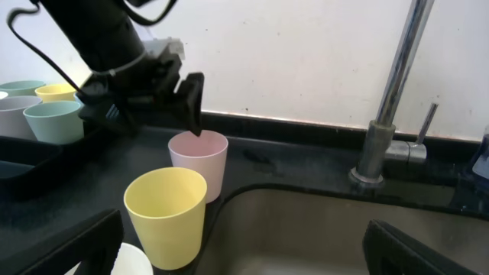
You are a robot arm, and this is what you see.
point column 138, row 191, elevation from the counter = 7.4 centimetres
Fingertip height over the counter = 16.6 centimetres
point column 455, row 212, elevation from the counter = 0.0 centimetres
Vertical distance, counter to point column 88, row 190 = 0.0 centimetres
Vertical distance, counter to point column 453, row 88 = 12.9 centimetres
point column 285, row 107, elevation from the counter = 6.7 centimetres
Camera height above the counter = 24.0 centimetres
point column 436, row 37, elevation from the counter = 20.8 centimetres
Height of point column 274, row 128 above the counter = 2.8 centimetres
